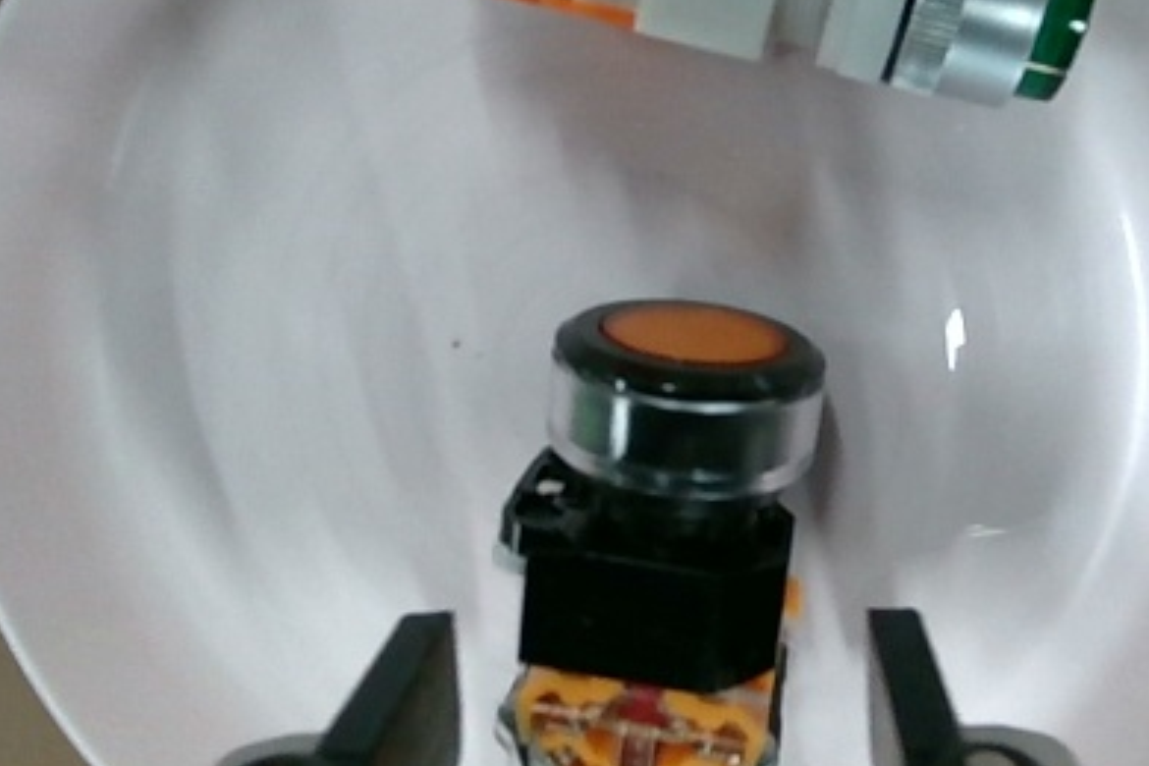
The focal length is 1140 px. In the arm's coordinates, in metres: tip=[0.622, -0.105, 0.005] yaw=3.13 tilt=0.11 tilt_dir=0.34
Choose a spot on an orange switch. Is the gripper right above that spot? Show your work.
Orange switch: pixel (670, 522)
Going straight down, the gripper lands at: (659, 661)
Offset right in the image: about 0.005 m
Offset up in the image: about 0.029 m
Image right, in the arm's axes = (cos(yaw), sin(yaw)) = (cos(3.13), sin(3.13)) = (-1.000, 0.012)
Image up, in the arm's axes = (-sin(yaw), cos(yaw)) = (-0.012, -1.000)
Move = offset right * image right + offset up * image up = 0.005 * (-1.000, 0.012) + 0.029 * (-0.012, -1.000) = (-0.005, -0.029) m
New position = tip + move = (0.622, -0.105) + (-0.005, -0.029) = (0.617, -0.134) m
Distance to move = sqrt((-0.005)^2 + (-0.029)^2) = 0.029 m
Lined up (within 0.02 m)? 0.029 >= 0.02, so no
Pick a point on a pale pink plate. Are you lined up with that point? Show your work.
Pale pink plate: pixel (110, 272)
Going straight down, the gripper lands at: (659, 661)
Offset right in the image: about -0.083 m
Offset up in the image: about 0.056 m
Image right, in the arm's axes = (cos(yaw), sin(yaw)) = (cos(3.13), sin(3.13)) = (-1.000, 0.012)
Image up, in the arm's axes = (-sin(yaw), cos(yaw)) = (-0.012, -1.000)
Move = offset right * image right + offset up * image up = -0.083 * (-1.000, 0.012) + 0.056 * (-0.012, -1.000) = (0.082, -0.057) m
New position = tip + move = (0.622, -0.105) + (0.082, -0.057) = (0.704, -0.162) m
Distance to move = sqrt(0.082^2 + (-0.057)^2) = 0.100 m
Lined up (within 0.02 m)? 0.100 >= 0.02, so no
